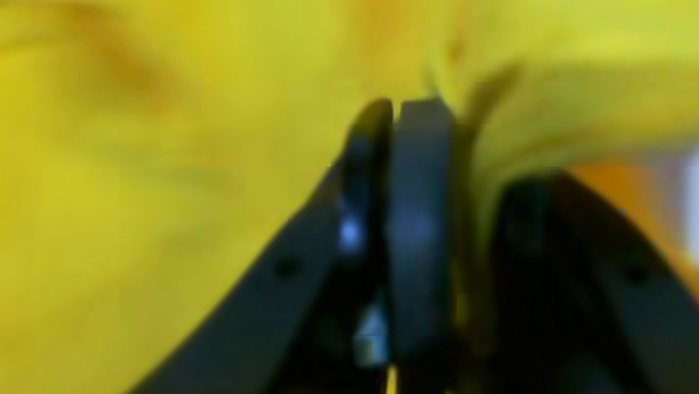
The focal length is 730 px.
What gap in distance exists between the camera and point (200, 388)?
0.071 metres

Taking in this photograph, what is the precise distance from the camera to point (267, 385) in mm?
70

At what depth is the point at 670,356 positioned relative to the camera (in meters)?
0.066

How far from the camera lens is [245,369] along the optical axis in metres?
0.072

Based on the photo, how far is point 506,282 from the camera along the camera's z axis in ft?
0.299
